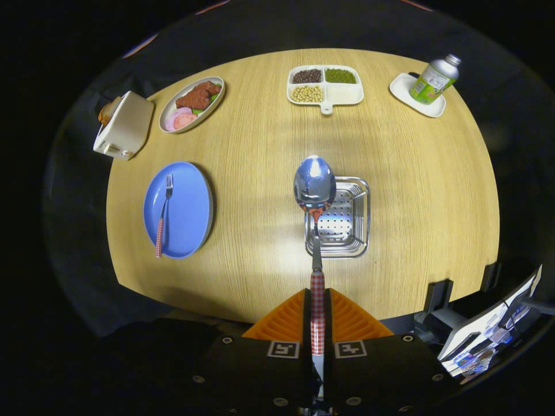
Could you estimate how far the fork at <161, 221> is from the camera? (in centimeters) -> 33.9cm.
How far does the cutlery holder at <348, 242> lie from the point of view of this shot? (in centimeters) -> 26.7cm.
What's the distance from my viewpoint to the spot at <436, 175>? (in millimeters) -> 239mm.
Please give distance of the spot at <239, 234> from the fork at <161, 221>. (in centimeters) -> 17.9cm.
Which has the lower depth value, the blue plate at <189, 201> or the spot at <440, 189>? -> The spot at <440, 189>.
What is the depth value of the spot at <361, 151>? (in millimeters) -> 278mm.
